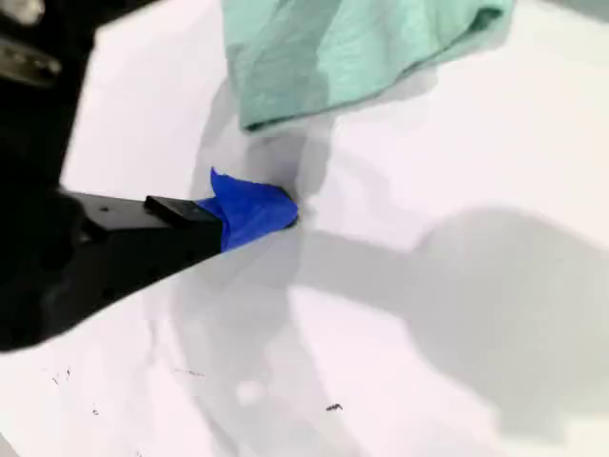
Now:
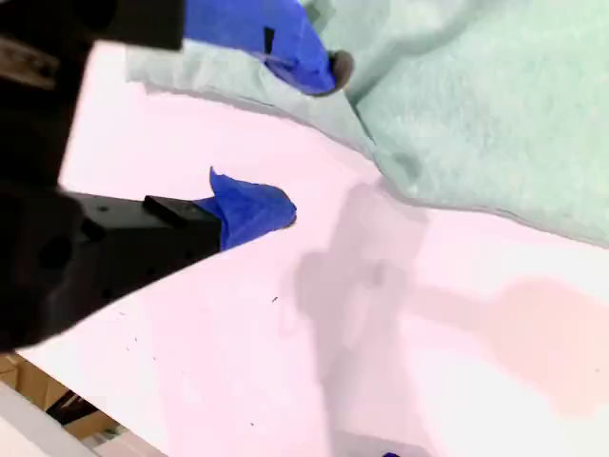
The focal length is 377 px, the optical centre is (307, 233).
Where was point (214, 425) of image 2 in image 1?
out of view
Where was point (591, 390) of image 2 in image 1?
out of view
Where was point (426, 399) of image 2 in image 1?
out of view
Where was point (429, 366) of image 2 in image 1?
out of view
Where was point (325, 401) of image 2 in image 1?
out of view
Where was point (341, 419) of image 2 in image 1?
out of view
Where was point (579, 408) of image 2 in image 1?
out of view
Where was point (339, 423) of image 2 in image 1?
out of view
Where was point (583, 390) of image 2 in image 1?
out of view
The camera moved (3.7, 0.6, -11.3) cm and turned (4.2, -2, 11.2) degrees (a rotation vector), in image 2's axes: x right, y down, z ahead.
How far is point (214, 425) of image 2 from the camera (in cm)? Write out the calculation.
In image 1: out of view, so can't triangulate
Depth by eye ≈ 24.0 cm
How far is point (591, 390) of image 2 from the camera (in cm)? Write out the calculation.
In image 1: out of view, so can't triangulate
Depth by eye ≈ 13.0 cm
